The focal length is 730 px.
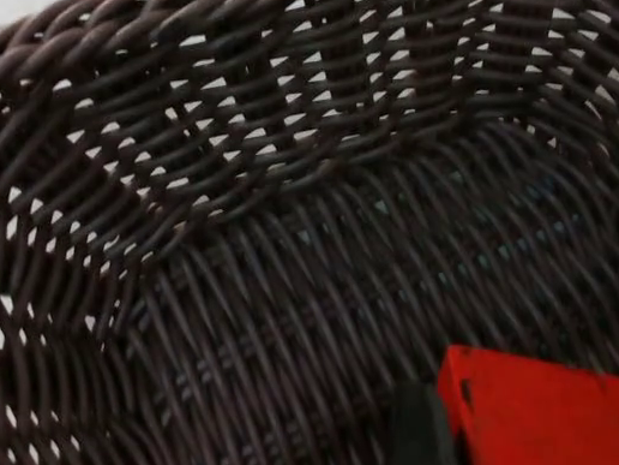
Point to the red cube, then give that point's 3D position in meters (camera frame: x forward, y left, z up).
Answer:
[575, 437], at (0.108, -0.039, -0.030)

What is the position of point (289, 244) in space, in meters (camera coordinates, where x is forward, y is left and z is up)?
(0.184, 0.005, -0.003)

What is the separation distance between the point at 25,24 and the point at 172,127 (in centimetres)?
3.5

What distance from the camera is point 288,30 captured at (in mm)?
155

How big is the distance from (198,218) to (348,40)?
0.184ft

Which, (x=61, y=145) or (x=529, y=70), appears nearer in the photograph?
(x=61, y=145)

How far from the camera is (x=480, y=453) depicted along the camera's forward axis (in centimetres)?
10.5

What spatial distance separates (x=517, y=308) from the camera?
179mm

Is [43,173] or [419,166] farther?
[419,166]

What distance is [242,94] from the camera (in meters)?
0.16

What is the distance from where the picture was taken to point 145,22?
0.15 metres

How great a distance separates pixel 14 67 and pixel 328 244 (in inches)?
3.21

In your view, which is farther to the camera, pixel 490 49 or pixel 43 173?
pixel 490 49

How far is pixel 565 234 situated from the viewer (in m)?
0.18

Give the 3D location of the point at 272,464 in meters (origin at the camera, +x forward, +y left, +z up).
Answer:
(0.167, 0.008, -0.053)

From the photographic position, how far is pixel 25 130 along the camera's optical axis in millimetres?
149

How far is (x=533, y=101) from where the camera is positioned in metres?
0.19

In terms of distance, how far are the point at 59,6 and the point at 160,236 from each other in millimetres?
56
